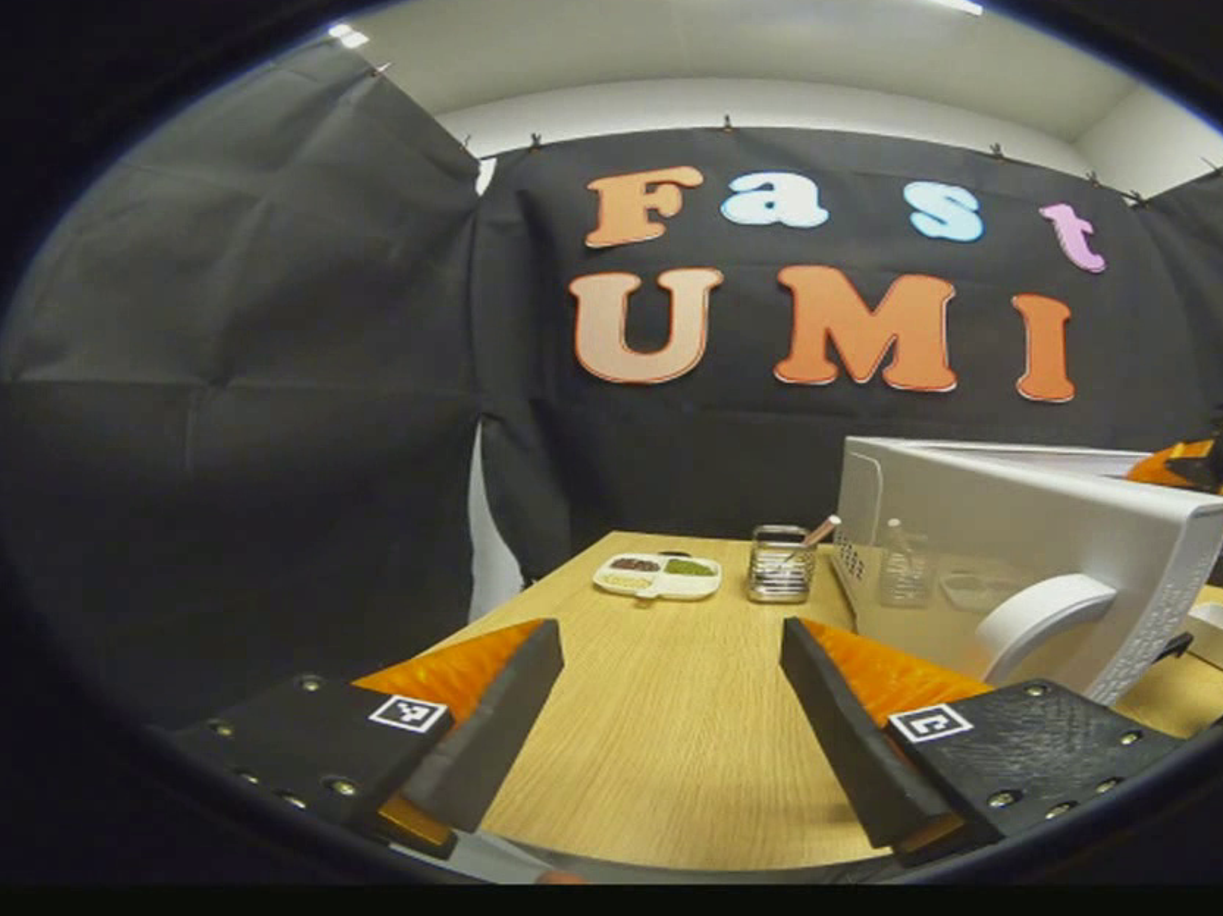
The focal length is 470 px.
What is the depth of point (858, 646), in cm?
12.3
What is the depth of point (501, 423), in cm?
108.6
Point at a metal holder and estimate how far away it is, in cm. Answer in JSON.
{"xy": [777, 555], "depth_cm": 56.8}
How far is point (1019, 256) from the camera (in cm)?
80.9
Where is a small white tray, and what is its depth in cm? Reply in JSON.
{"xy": [640, 580], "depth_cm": 58.0}
